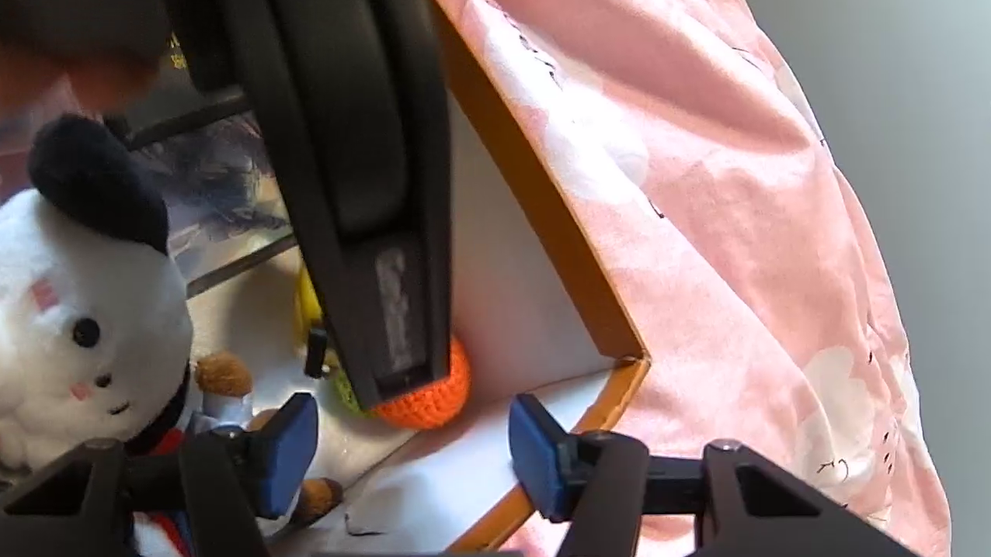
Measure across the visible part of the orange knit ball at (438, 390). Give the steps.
Physical size ≈ 3.6 cm
Edge pixels: (399, 427), (468, 363)
Apparent size = √((468 - 399)² + (427 - 363)²) = 94 px
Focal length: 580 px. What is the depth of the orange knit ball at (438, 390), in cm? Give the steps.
Distance from the camera = focal length × physical size / apparent size = 580 × 3.6 / 94 = 22.2 cm
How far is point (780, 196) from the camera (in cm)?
31.5
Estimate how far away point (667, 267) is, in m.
0.270
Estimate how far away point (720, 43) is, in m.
0.351
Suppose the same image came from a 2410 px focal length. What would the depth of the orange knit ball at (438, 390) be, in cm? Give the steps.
Distance from the camera = focal length × physical size / apparent size = 2410 × 3.6 / 94 = 92.3 cm
